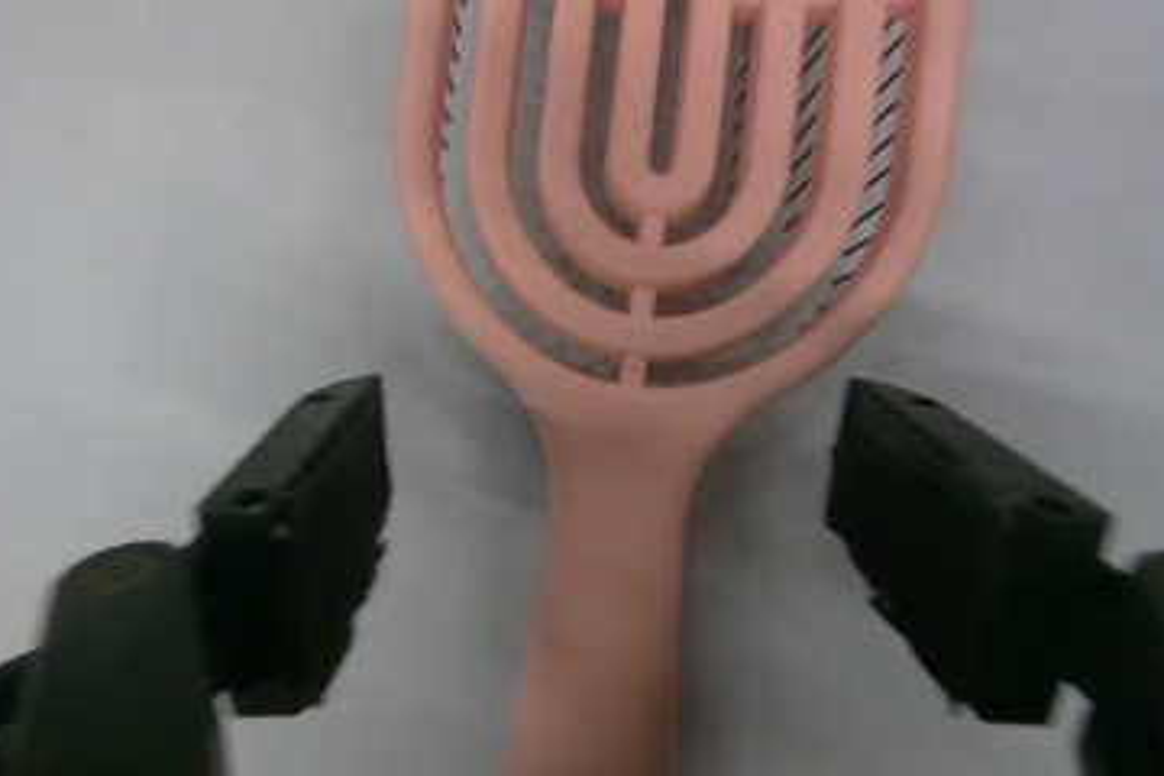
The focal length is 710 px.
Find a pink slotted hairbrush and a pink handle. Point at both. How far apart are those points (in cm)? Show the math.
Pink slotted hairbrush: pixel (700, 160), depth ≈ 9.3 cm
Pink handle: pixel (599, 677), depth ≈ 9.8 cm
Difference across the image ≈ 7.2 cm
Depth difference = 9.8 - 9.3 = 0.5 cm
Distance = √(difference across the image² + depth difference²) = √(7.2² + 0.5²) = 7.2 cm
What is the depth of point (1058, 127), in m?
0.12
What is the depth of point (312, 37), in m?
0.13
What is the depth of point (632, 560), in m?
0.10
